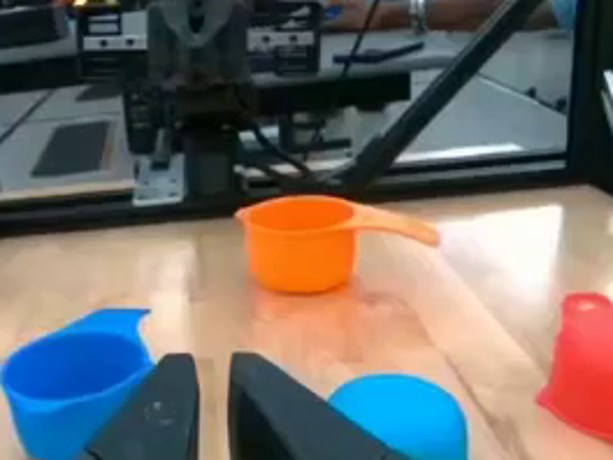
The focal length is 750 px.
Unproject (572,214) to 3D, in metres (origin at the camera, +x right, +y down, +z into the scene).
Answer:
(0.223, -0.011, 0.711)

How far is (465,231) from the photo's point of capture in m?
0.684

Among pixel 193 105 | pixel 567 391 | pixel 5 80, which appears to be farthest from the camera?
pixel 5 80

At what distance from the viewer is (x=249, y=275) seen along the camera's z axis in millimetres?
606

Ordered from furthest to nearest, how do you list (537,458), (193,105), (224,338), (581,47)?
(581,47), (193,105), (224,338), (537,458)

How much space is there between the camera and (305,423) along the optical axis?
0.268 ft

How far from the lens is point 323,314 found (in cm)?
53.8

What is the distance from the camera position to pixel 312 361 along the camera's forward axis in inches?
18.79

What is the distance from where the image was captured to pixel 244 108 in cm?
71.9

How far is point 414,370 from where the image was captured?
0.464 metres

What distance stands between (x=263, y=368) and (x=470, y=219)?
0.627 metres

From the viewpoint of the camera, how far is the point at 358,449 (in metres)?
0.076

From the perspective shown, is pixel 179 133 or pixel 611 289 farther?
pixel 179 133

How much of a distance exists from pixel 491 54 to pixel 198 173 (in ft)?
0.947

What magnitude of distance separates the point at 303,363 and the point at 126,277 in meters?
0.203

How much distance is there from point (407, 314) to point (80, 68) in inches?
11.78

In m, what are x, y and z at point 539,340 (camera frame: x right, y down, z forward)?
(0.139, 0.068, 0.496)

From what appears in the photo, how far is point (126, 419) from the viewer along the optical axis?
8.0 centimetres

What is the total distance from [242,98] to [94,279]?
0.224 m

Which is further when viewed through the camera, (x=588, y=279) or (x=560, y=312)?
(x=588, y=279)

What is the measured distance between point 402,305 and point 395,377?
16.9 centimetres

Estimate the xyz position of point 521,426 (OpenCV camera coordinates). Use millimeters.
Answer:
(107, 101, 409)

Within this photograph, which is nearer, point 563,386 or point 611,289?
point 563,386
